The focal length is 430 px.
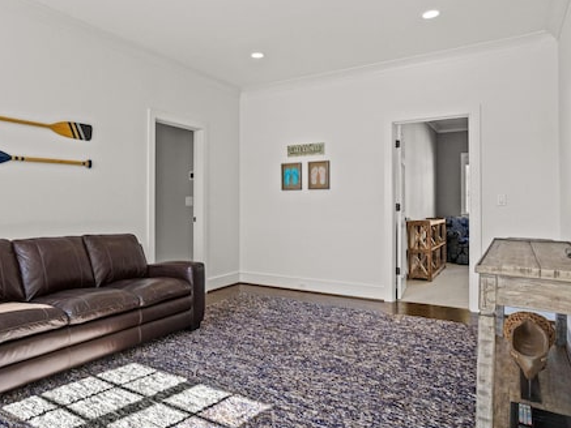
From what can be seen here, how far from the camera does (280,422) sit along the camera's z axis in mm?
2166

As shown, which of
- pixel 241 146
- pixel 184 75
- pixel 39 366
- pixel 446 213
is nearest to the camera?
pixel 39 366

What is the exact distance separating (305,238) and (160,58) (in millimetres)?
2792

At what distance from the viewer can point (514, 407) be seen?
1906mm

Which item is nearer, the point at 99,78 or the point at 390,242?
the point at 99,78

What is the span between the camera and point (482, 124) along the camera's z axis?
4592 mm

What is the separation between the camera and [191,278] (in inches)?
140

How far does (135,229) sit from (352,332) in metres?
2.33

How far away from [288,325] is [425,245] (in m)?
3.37

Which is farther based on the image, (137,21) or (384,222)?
(384,222)

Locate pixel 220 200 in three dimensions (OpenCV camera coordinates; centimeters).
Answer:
(-87, -18, 560)

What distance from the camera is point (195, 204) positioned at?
17.7ft

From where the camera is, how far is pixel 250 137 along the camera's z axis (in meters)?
5.95

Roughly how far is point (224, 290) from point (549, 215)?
3572mm

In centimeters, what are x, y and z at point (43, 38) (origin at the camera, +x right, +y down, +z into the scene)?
(-205, -149, 340)

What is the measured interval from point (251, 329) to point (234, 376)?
1.02 m

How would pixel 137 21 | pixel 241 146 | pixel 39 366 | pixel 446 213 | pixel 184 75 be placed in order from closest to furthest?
1. pixel 39 366
2. pixel 137 21
3. pixel 184 75
4. pixel 241 146
5. pixel 446 213

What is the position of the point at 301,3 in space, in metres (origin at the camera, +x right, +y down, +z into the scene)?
(0.12, -1.70, 3.44)

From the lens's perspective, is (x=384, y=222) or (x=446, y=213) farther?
(x=446, y=213)

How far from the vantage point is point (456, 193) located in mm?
9527

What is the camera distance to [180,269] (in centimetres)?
360

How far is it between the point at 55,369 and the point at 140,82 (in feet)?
9.85

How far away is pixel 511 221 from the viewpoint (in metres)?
4.47
